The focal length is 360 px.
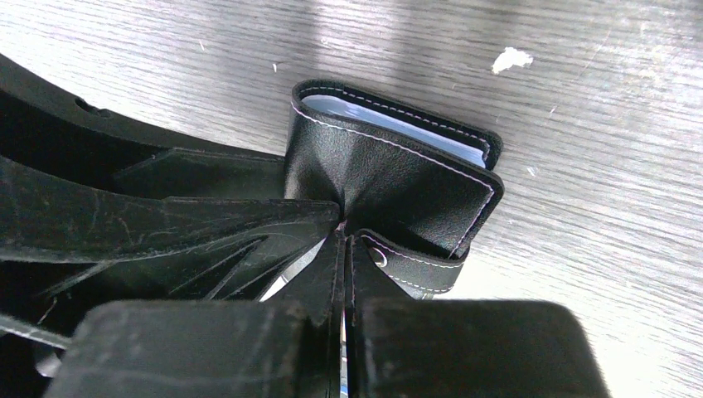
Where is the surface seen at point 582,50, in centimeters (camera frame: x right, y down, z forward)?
(6.1, -4.0, 9.4)

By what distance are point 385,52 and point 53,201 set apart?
0.096 metres

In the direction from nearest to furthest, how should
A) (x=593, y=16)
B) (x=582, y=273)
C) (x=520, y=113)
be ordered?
(x=593, y=16) → (x=520, y=113) → (x=582, y=273)

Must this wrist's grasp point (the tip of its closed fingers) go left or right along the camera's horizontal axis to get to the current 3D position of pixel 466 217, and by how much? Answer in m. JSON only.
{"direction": "right", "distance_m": 0.040}

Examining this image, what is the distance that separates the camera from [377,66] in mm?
120

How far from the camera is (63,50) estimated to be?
0.600ft

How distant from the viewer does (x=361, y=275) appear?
0.095 metres

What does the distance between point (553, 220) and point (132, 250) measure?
128mm

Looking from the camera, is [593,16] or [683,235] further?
[683,235]

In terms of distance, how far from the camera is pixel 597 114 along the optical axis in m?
0.102

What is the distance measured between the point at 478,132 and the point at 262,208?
74 mm

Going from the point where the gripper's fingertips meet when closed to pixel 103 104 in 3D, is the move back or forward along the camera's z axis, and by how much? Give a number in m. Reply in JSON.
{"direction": "forward", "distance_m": 0.045}

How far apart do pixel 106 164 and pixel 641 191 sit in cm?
16.0

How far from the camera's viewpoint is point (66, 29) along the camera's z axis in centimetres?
17.2

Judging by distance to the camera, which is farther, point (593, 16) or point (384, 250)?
point (384, 250)

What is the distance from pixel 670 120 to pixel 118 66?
0.218 m

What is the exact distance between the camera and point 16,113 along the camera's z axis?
0.084m

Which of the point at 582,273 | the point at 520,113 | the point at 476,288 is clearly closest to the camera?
the point at 520,113

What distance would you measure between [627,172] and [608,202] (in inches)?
0.47

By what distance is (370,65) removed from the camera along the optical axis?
0.121 meters

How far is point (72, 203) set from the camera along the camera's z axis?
7.1cm

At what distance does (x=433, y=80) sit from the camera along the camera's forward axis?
0.378 feet

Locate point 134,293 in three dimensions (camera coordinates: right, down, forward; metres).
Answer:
(-0.060, 0.026, 0.097)

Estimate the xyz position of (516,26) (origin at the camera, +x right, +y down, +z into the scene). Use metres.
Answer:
(0.044, -0.048, 0.097)

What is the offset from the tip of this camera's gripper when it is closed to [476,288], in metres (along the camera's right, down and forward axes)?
(0.058, 0.023, 0.011)

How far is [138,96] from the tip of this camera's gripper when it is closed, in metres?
0.130

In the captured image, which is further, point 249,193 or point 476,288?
point 476,288
